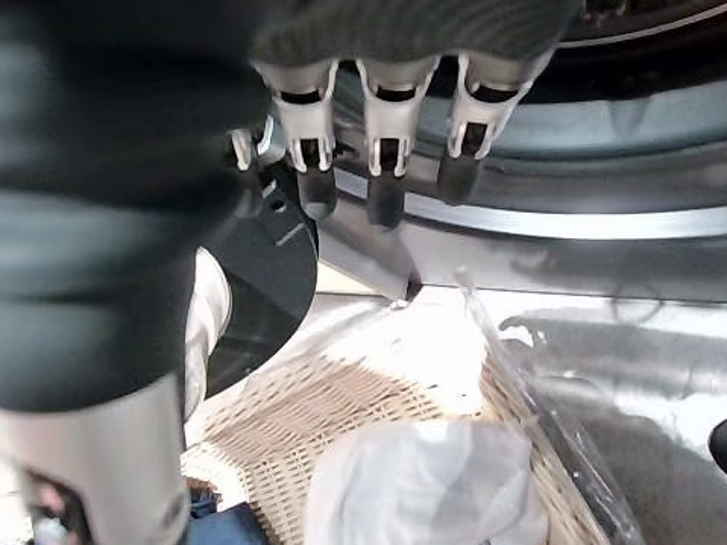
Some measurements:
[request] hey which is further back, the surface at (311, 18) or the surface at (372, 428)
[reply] surface at (372, 428)
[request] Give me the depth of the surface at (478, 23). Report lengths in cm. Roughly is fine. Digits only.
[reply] 8
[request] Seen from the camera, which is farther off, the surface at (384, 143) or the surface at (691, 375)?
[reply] surface at (691, 375)
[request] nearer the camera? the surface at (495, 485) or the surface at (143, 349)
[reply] surface at (143, 349)
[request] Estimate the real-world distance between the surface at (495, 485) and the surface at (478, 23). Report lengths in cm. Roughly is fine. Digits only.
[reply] 23
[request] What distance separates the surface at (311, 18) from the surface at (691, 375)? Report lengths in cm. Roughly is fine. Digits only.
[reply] 59
